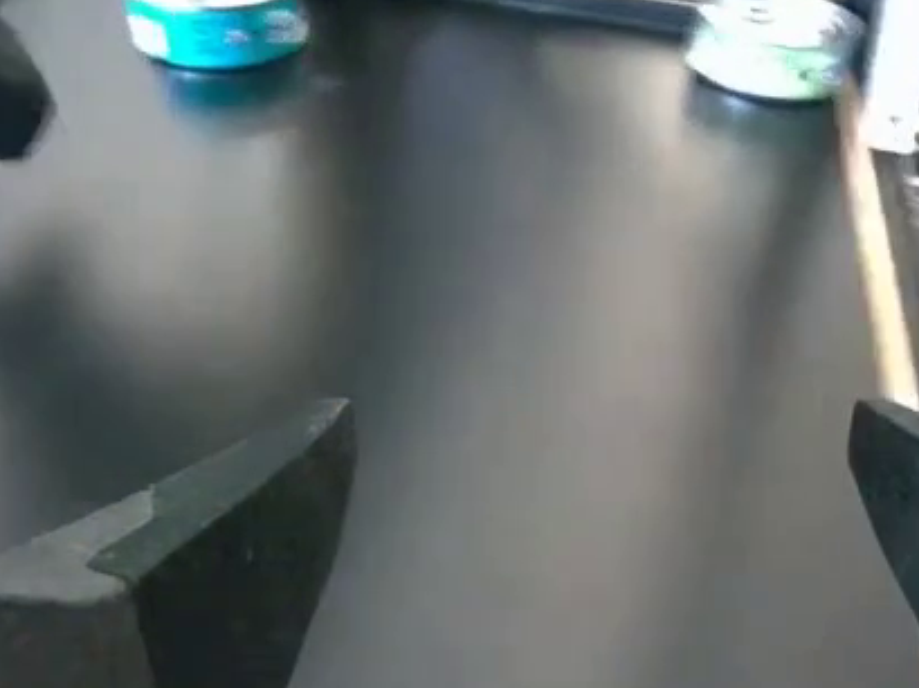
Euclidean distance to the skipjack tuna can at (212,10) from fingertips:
34.2 cm.
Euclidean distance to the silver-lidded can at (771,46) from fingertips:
32.3 cm.
